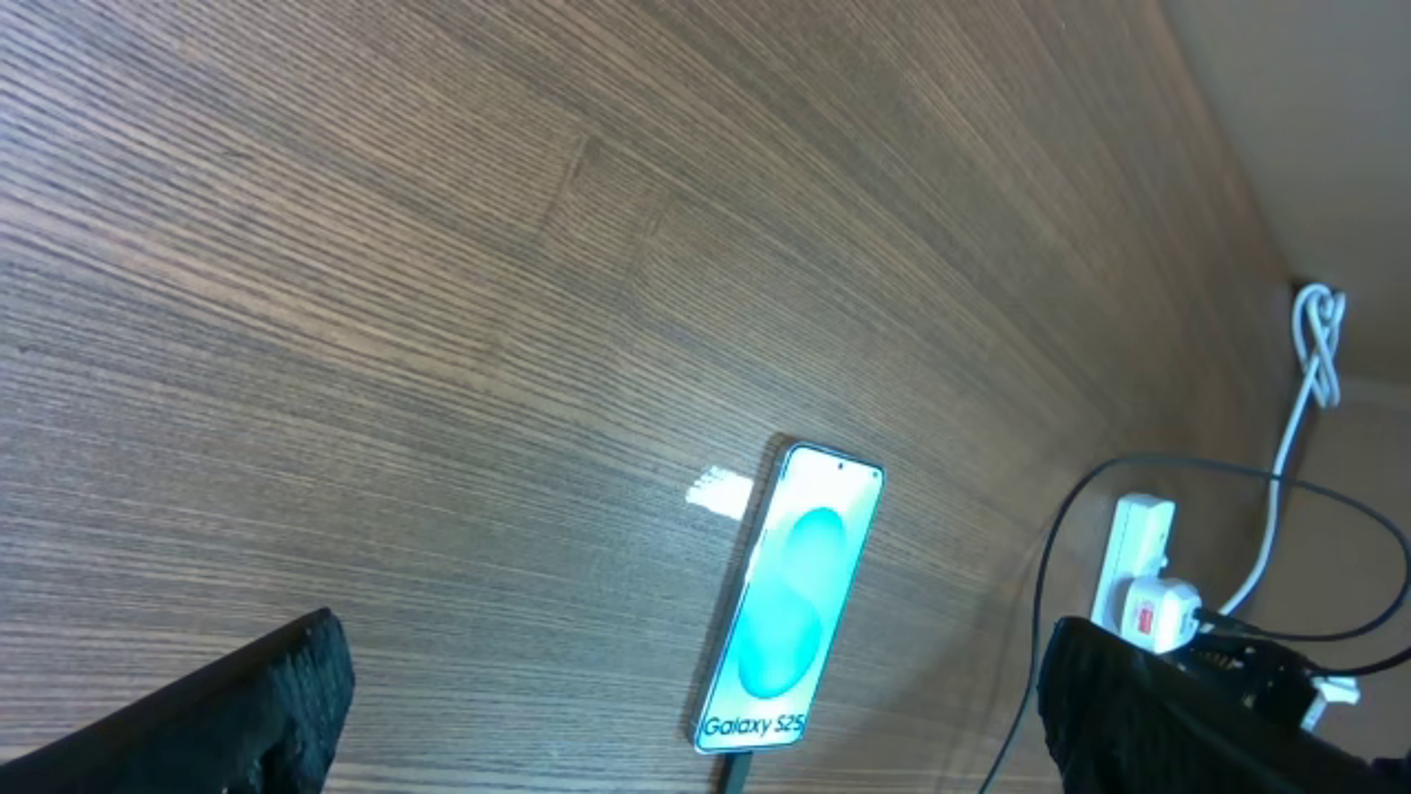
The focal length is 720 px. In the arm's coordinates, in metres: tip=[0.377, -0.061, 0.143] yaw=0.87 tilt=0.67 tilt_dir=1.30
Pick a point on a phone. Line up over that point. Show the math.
Phone: pixel (825, 492)
Spot straight below the gripper: (402, 424)
Offset right in the image: about 0.180 m
Offset up in the image: about -0.055 m
Image right, in the arm's axes = (cos(yaw), sin(yaw)) = (cos(0.87), sin(0.87)) = (0.645, 0.764)
Image up, in the arm's axes = (-sin(yaw), cos(yaw)) = (-0.764, 0.645)
Move = offset right * image right + offset up * image up = 0.180 * (0.645, 0.764) + (-0.055) * (-0.764, 0.645) = (0.158, 0.102) m
New position = tip + move = (0.377, -0.061) + (0.158, 0.102) = (0.535, 0.041) m
Length of the move = sqrt(0.158^2 + 0.102^2) = 0.188 m
Lined up before the move (within 0.02 m)? 0.188 >= 0.02, so no
